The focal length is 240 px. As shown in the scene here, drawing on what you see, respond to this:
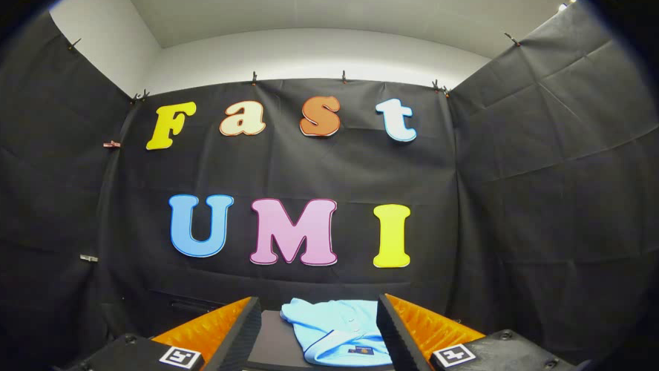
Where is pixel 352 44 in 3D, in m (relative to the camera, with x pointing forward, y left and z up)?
(1.943, -0.225, 1.538)

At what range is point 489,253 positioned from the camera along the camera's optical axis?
75.9cm

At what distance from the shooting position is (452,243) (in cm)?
93.3

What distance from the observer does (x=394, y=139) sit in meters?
1.097

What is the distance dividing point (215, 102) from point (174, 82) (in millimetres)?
1100

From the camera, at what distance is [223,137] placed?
1.081 metres

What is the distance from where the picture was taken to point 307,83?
1.222 metres

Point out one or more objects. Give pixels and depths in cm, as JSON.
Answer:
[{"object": "light-blue shirt", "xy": [335, 335], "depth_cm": 33.1}]

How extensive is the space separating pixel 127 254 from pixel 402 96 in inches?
67.18

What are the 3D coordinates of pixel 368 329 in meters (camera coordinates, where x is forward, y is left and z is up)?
(0.372, -0.075, -0.303)

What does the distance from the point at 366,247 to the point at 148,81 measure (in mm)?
2584

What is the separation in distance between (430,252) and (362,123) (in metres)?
0.741

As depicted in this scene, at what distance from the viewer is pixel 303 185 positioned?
101.4 cm

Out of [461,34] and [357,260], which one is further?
[461,34]

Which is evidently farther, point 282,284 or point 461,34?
point 461,34

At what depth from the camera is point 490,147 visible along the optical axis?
864 millimetres

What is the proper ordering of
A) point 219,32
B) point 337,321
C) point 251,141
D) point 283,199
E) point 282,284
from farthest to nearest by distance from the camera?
point 219,32 > point 251,141 > point 283,199 > point 282,284 > point 337,321

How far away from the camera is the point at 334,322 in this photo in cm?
41.0
